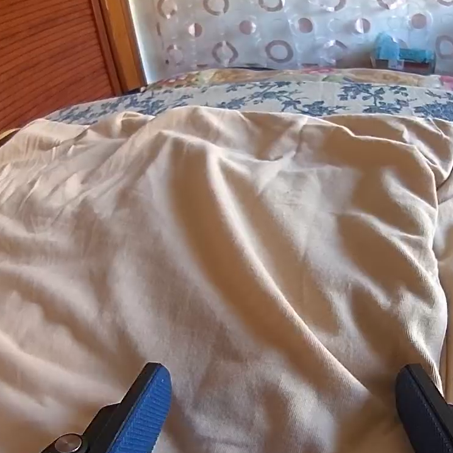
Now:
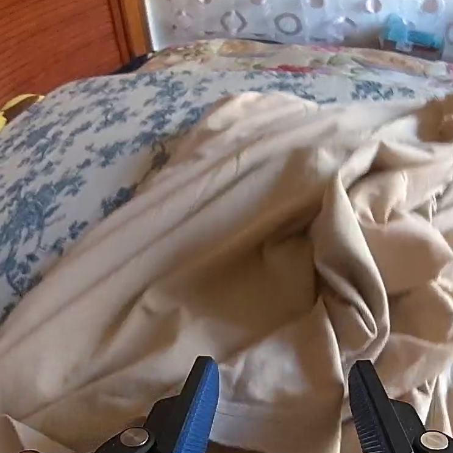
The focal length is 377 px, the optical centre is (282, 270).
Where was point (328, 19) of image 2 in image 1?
[319, 43]
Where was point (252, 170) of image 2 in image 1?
moved
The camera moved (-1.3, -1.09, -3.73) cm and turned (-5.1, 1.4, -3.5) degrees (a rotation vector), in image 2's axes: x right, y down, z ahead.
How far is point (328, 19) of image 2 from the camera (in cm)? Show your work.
Match in image 1: (319, 43)
Lens distortion: too large to triangulate
Depth by eye ≈ 172.2 cm
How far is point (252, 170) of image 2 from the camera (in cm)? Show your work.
Match in image 1: it moved, so can't triangulate
Depth by eye ≈ 19.0 cm
